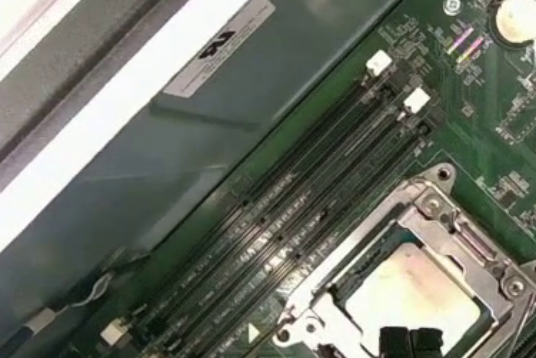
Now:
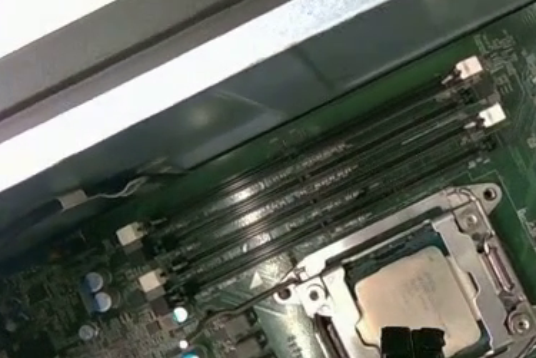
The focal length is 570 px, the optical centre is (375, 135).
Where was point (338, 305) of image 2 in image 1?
[336, 330]
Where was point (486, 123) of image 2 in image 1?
[414, 110]
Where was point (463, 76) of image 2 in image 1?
[377, 72]
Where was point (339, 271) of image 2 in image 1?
[326, 296]
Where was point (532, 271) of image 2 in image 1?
[510, 233]
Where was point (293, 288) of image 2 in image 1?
[289, 328]
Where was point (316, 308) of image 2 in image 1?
[317, 339]
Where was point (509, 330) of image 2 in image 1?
[506, 296]
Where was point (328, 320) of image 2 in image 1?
[332, 347]
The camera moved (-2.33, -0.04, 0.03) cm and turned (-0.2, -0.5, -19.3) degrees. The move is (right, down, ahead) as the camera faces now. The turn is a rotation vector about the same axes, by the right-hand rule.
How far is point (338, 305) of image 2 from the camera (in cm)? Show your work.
In image 1: (336, 330)
Lens distortion: small
Without the rotation = (336, 330) rotated by (0.2, 0.5, 19.3) degrees = (279, 305)
Parallax in x = 279 - 338 = -59 px
Pixels from centre = 279 - 375 = -96 px
Depth = (focal length * move right - pixels from centre * move ahead) / parallax = (570 * (-2.33) - (-96) * 0.03) / (-59) = (-1328.1 - (-2.88)) / (-59) = -1325.22 / (-59) = 22.5 cm
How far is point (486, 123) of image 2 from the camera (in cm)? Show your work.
In image 1: (414, 110)
Lens distortion: small
Without the rotation = (414, 110) rotated by (0.2, 0.5, 19.3) degrees = (425, 123)
Parallax in x = 425 - 486 = -61 px
Pixels from centre = 425 - 375 = 50 px
Depth = (focal length * move right - pixels from centre * move ahead) / parallax = (570 * (-2.33) - 50 * 0.03) / (-61) = (-1328.1 - 1.5) / (-61) = -1329.6 / (-61) = 21.8 cm
